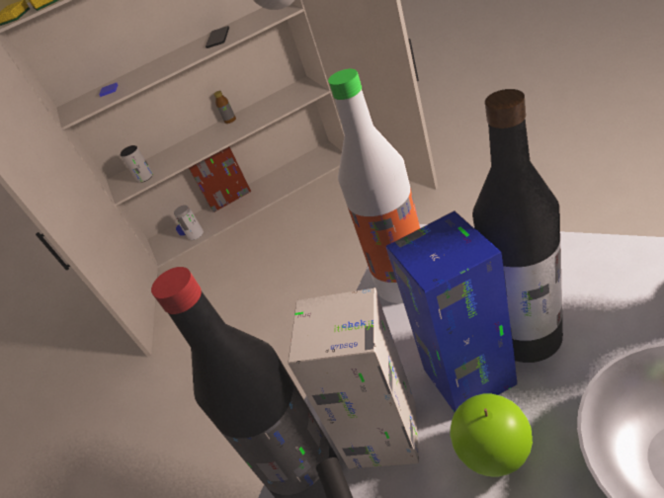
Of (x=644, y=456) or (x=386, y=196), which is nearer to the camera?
(x=644, y=456)

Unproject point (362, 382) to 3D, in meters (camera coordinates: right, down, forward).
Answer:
(0.025, 0.112, 0.463)

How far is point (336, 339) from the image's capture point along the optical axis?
0.453m

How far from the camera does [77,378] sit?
5.987ft

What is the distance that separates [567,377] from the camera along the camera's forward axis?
576mm

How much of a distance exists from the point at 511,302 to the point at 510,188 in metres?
0.130

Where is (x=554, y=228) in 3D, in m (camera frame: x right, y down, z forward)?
(0.196, -0.018, 0.488)

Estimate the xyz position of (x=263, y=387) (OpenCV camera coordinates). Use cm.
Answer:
(-5.4, 11.0, 43.7)

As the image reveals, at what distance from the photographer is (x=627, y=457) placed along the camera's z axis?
49.8 cm

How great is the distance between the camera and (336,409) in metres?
0.494

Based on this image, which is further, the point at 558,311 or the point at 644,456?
the point at 558,311

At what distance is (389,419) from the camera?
1.642ft

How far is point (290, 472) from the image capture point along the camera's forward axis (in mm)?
502

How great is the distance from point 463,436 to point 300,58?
195.1 cm

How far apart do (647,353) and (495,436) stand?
0.560ft

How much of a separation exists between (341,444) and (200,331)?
0.703 ft

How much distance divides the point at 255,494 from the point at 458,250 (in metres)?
1.102

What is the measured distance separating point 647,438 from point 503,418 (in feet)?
0.451

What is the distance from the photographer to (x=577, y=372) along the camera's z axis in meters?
0.577

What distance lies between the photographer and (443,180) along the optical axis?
6.654ft
